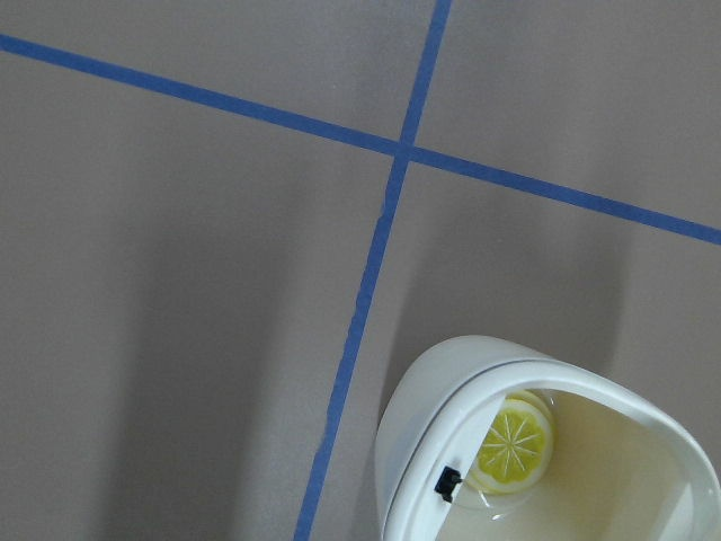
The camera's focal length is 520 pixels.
Need depth of the bowl near 451,383 from the camera.
A: 8.1 centimetres
B: 13.8 centimetres
C: 23.3 centimetres
D: 39.3 centimetres

C

Give the 3D distance separating point 446,169 and the bowl near 451,383.
A: 16.7 centimetres
B: 8.9 centimetres

A

camera to point 652,271 distance pls
A: 35.8 centimetres
B: 18.4 centimetres

A

How much is the distance from point 595,247 to point 685,269?
A: 6.6 centimetres
B: 12.9 centimetres

A

In this image, is point 595,247 over 83 centimetres away from the camera?
A: No
B: Yes

A

